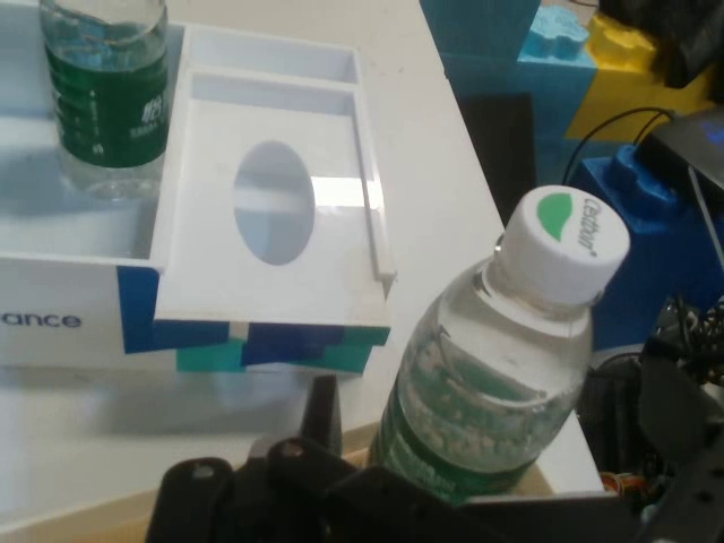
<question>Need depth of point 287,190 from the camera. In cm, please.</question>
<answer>About 35.7 centimeters from the camera.</answer>
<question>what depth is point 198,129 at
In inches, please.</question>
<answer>The camera is 14.0 inches from point 198,129.</answer>
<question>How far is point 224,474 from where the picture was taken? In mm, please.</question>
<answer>Approximately 118 millimeters.</answer>
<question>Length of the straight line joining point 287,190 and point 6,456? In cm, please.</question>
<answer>The distance is about 17.8 centimeters.</answer>
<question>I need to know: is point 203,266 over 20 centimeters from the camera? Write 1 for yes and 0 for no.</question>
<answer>1</answer>
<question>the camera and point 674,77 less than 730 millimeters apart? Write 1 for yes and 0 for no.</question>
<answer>0</answer>
